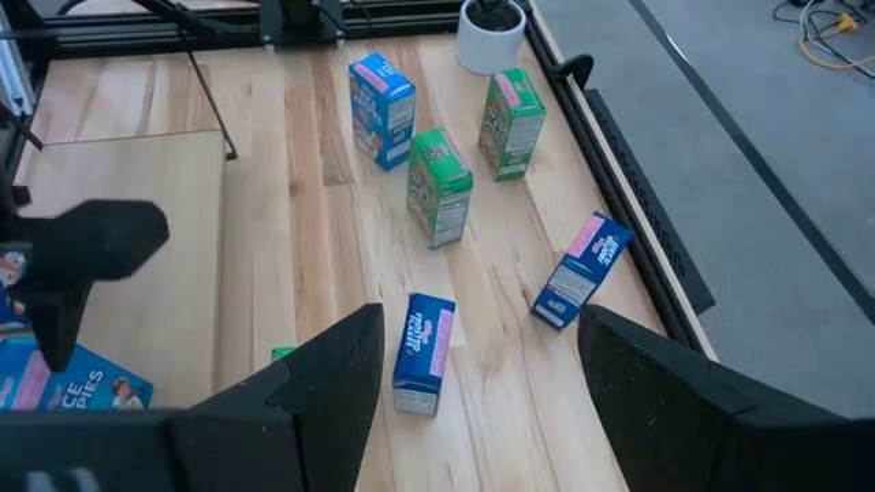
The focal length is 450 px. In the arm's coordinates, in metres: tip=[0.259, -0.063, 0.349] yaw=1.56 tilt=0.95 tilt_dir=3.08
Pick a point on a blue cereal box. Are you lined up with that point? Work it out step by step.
Blue cereal box: pixel (581, 271)
Where the gripper would land if it went straight down: (427, 486)
Offset right in the image ≈ 0.130 m
Offset up in the image ≈ 0.161 m
Image right, in the arm's axes = (cos(yaw), sin(yaw)) = (cos(1.56), sin(1.56)) = (0.011, 1.000)
Image up, in the arm's axes = (-sin(yaw), cos(yaw)) = (-1.000, 0.011)
Move = offset right × image right + offset up × image up = 0.130 × (0.011, 1.000) + 0.161 × (-1.000, 0.011) = (-0.160, 0.132) m
New position = tip + move = (0.259, -0.063) + (-0.160, 0.132) = (0.099, 0.069) m
Distance to move = √((-0.160)² + 0.132²) = 0.207 m
Lined up (within 0.02 m)? 0.207 ≥ 0.02, so no
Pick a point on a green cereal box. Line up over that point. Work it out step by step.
Green cereal box: pixel (439, 176)
Where the gripper would land if it went straight down: (427, 486)
Offset right in the image ≈ 0.001 m
Offset up in the image ≈ 0.256 m
Image right, in the arm's axes = (cos(yaw), sin(yaw)) = (cos(1.56), sin(1.56)) = (0.011, 1.000)
Image up, in the arm's axes = (-sin(yaw), cos(yaw)) = (-1.000, 0.011)
Move = offset right × image right + offset up × image up = 0.001 × (0.011, 1.000) + 0.256 × (-1.000, 0.011) = (-0.256, 0.004) m
New position = tip + move = (0.259, -0.063) + (-0.256, 0.004) = (0.003, -0.059) m
Distance to move = √((-0.256)² + 0.004²) = 0.256 m
Lined up before moving (within 0.02 m)? 0.256 ≥ 0.02, so no
